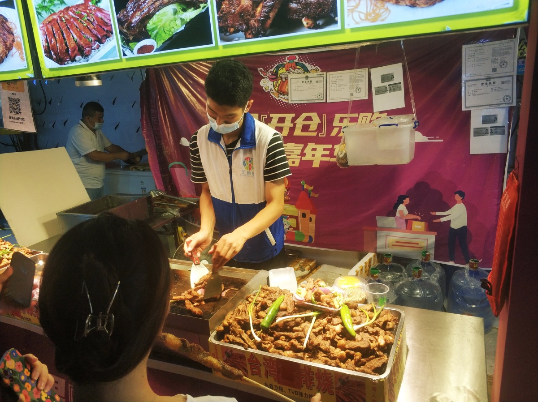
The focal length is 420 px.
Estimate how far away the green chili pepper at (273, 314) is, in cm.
134.4
